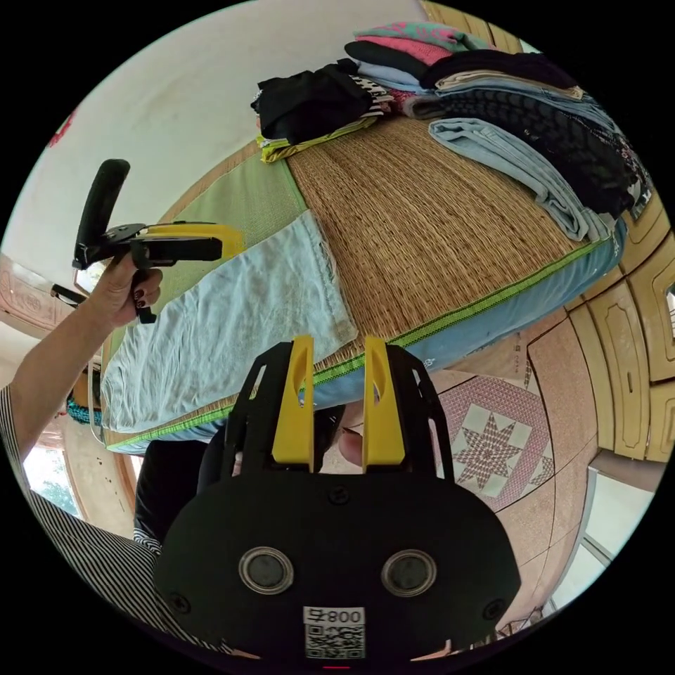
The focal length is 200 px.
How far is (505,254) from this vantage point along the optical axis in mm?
185

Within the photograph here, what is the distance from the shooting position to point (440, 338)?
205 millimetres

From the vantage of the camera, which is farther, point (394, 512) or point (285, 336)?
point (285, 336)

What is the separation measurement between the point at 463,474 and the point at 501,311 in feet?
2.577

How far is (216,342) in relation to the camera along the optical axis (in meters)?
0.281

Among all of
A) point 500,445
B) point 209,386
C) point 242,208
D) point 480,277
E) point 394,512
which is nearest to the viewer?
point 394,512

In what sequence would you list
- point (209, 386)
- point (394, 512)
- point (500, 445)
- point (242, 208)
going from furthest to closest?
point (500, 445) → point (242, 208) → point (209, 386) → point (394, 512)

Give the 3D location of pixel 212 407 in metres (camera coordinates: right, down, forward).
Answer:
(-0.198, 0.099, 0.260)

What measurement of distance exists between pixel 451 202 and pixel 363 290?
0.201 meters

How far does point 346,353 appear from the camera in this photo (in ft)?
0.720

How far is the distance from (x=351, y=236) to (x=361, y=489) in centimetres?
28.2

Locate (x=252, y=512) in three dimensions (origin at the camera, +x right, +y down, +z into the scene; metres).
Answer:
(-0.023, 0.045, 0.038)

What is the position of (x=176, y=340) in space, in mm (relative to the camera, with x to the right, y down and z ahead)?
(-337, -6, 325)

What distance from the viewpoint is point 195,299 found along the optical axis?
32.3 centimetres

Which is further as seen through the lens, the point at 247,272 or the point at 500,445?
the point at 500,445

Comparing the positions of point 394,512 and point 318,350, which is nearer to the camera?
point 394,512

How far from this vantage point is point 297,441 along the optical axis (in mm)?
63

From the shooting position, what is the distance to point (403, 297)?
0.692 feet

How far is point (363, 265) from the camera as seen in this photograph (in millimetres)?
237

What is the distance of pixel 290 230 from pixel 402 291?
19.7cm

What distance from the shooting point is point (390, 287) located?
218mm

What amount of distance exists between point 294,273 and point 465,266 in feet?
0.729

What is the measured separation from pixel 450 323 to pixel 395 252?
11.0 cm
